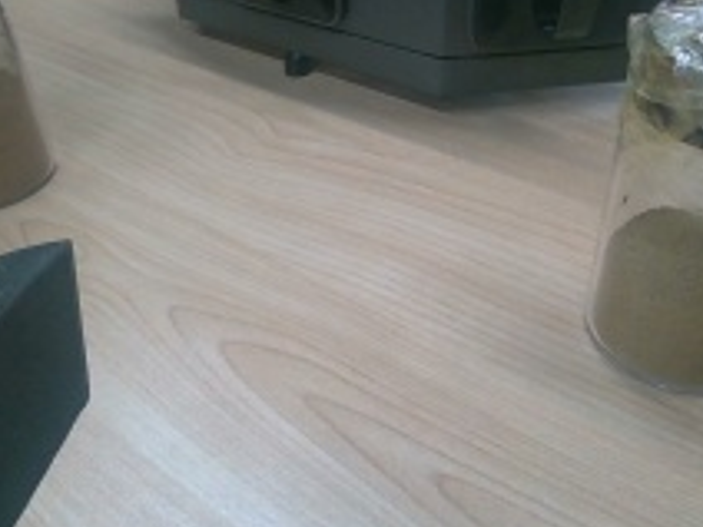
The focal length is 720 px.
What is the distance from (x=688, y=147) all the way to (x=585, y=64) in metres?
0.222

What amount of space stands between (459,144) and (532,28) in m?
0.074

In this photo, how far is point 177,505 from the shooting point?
0.793ft

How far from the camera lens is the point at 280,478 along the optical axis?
0.248 meters

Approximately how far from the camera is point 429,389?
0.274 metres

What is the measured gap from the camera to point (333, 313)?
30.9 centimetres

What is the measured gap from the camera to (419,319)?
0.303m

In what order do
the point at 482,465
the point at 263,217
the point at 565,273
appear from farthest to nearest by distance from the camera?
the point at 263,217
the point at 565,273
the point at 482,465

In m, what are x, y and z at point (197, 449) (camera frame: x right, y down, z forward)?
(-0.055, 0.066, 0.259)

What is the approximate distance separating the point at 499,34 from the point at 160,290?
22.5 centimetres

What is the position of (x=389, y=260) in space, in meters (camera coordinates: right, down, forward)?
(0.017, -0.002, 0.333)

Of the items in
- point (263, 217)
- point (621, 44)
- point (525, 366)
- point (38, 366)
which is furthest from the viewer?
point (621, 44)

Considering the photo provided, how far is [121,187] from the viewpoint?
388 millimetres

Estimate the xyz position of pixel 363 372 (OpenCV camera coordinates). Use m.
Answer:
(0.004, 0.042, 0.282)

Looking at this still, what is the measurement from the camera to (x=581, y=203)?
0.361 m

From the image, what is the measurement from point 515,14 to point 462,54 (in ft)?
0.115

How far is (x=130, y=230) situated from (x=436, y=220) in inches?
5.98

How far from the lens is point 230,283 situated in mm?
325

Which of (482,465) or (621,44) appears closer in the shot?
(482,465)

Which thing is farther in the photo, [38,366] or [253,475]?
[253,475]

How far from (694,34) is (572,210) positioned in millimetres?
152

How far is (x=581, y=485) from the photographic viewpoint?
0.241 metres

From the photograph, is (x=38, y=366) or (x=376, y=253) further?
(x=376, y=253)
